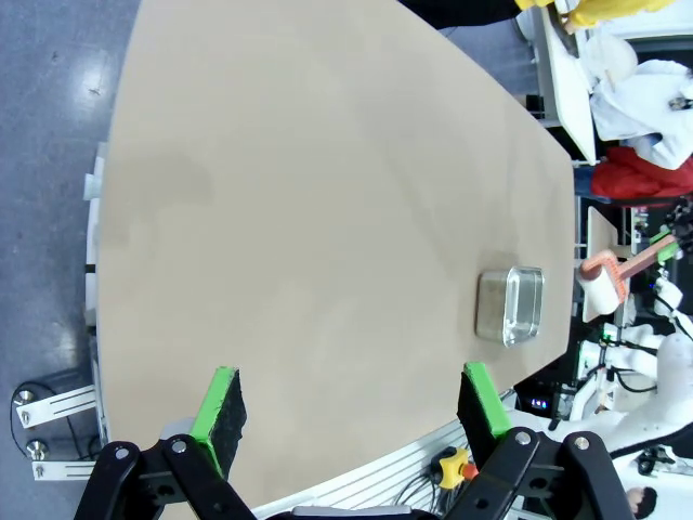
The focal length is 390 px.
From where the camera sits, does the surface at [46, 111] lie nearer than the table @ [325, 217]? no
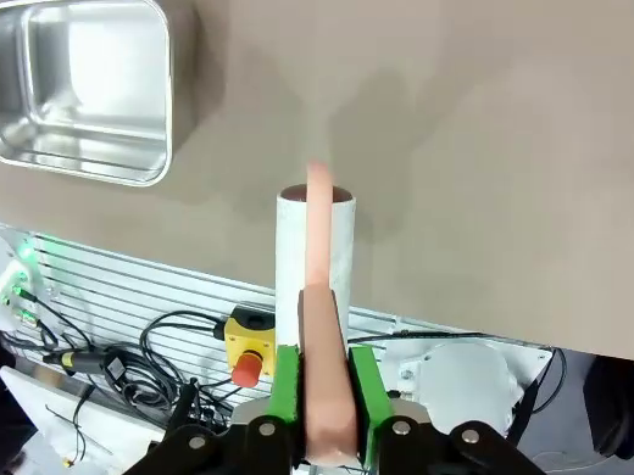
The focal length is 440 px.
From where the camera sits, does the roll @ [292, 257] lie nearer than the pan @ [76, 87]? yes
